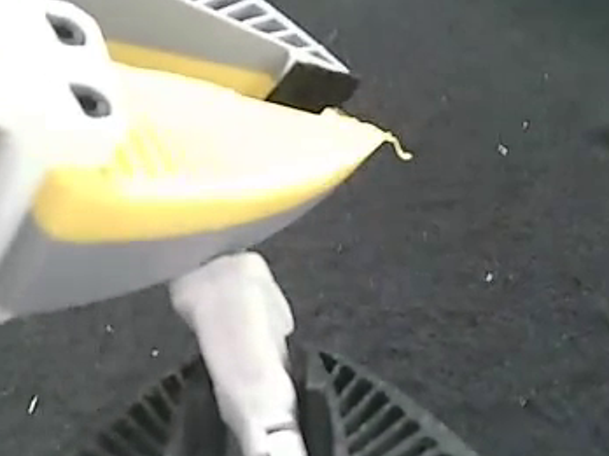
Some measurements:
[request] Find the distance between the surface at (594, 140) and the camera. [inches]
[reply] around 11.7 inches
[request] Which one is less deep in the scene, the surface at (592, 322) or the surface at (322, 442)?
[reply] the surface at (322, 442)
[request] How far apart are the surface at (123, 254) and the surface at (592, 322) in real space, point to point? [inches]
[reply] around 7.5 inches
